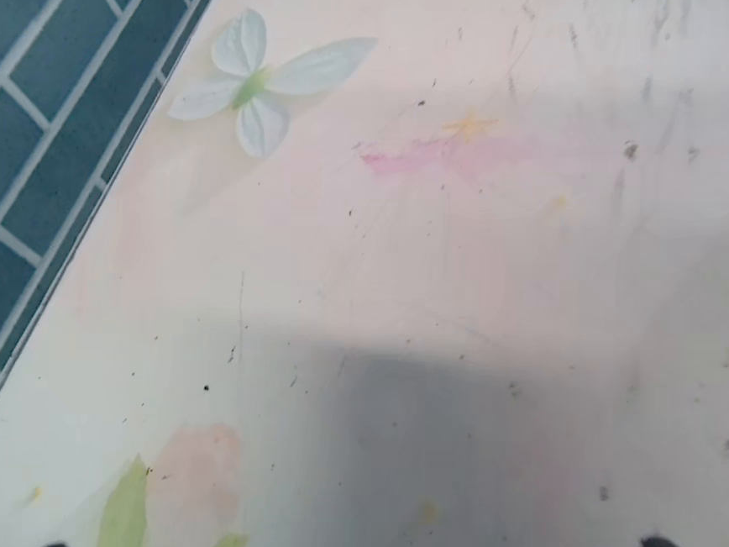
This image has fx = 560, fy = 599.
Q: From where this photo was taken, how far away is the point at 530,325 in cm? Digits only.
A: 20.1
Q: How far from the point at 240,345 is the point at 626,88 in cm? Digits only.
A: 18.9
Q: At what distance from the camera does the point at 240,345 appear in cm? Digits only.
A: 22.8
Q: Seen from the camera, which is farther off, the point at 435,342 or the point at 464,26?
A: point at 464,26
Q: Give an estimate of the distance between the point at 464,26 and the point at 530,325. [cm] Digits only.
A: 15.5
Q: Please give distance of the point at 222,357 from the point at 361,153. [cm] Digits only.
A: 10.4
Q: i need the depth for the point at 222,357
[cm] Digits only.
A: 22.8
